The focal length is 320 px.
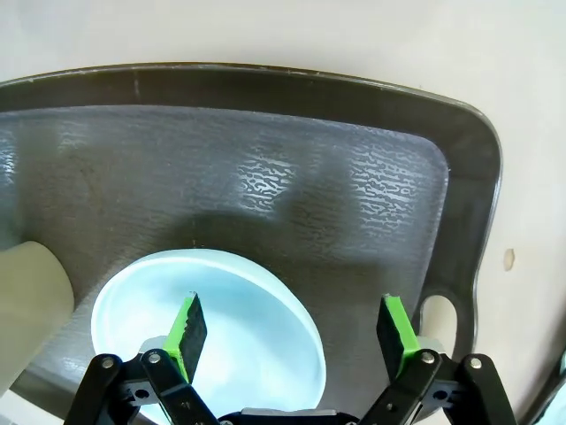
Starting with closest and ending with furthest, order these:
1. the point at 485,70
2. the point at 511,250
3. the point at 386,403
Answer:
the point at 386,403, the point at 485,70, the point at 511,250

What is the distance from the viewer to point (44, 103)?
5.95 inches

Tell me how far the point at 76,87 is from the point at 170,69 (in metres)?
0.063

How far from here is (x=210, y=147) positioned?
0.525ft

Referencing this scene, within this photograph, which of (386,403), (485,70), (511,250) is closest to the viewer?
(386,403)

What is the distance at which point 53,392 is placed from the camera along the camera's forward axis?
220 mm

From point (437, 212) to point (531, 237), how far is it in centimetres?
7.8

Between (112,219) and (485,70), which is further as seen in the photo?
(112,219)

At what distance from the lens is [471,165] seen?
0.466 ft

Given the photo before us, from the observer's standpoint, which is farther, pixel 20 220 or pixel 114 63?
pixel 20 220

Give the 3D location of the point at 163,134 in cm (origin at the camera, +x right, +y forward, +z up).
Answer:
(-6.6, 15.9, 4.5)

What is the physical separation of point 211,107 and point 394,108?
90 mm

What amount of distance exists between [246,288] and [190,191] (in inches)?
2.45

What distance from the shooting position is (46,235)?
0.591ft

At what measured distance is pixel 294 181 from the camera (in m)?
0.163

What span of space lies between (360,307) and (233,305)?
0.078 m

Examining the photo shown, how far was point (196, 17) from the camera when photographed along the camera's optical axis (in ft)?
0.470

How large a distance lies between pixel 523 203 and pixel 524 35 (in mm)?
105

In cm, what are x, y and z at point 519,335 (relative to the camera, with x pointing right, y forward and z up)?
(17.5, 18.6, -8.7)

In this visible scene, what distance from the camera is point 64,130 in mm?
160

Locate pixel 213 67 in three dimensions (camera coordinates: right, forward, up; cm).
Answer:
(-3.1, 12.4, 6.4)

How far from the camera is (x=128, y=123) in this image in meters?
0.158

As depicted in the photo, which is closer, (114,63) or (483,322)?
(114,63)
